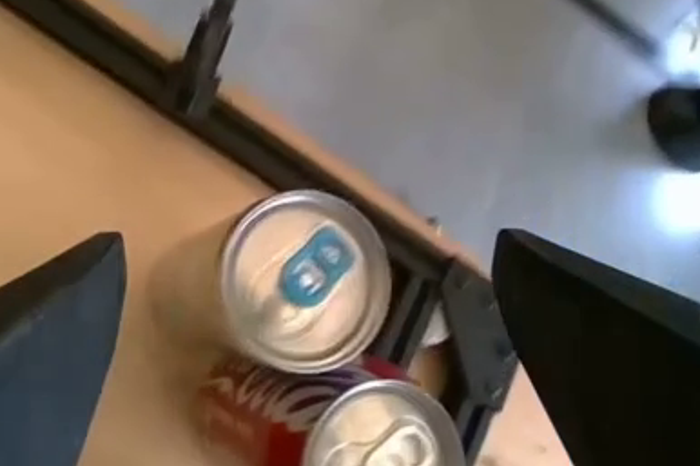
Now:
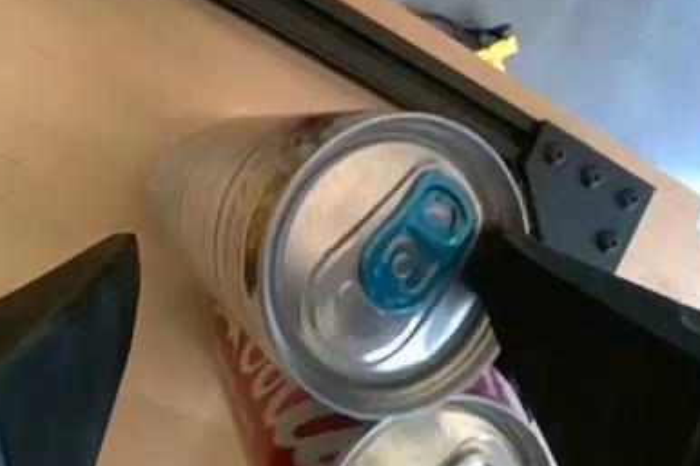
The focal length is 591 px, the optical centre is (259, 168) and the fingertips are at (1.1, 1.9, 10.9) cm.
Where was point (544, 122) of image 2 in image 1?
[453, 258]
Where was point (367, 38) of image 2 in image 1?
[318, 183]
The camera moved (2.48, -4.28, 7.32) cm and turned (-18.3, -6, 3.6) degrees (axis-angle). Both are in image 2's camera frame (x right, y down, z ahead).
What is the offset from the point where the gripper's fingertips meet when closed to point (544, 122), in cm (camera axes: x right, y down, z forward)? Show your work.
Match in image 1: (453, 258)
Lens distortion: small
With the camera's turn undone = (453, 258) rotated by (18.3, 6, -3.6) degrees = (526, 52)
Disparity in y = 52 - 122 = -70 px
Pixels from centre = 52 - 168 = -116 px
Depth = (focal length * move down - pixels from centre * move ahead) / disparity = (591 * (-4.28) - (-116) * 7.32) / (-70) = (-2529.48 - (-849.12)) / (-70) = -1680.36 / (-70) = 24.0 cm
Right of the camera = (x - centre x) * depth / focal length = (544 - 259) * 24.0 / 591 = 11.6 cm
Down from the camera = (y - centre y) * depth / focal length = (122 - 168) * 24.0 / 591 = -1.9 cm
Offset = (right, down, depth) - fingertips = (11.6, -1.9, 24.0) - (1.1, 1.9, 10.9) = (10.5, -3.8, 13.1) cm
Would closing now pinch that exact spot? no
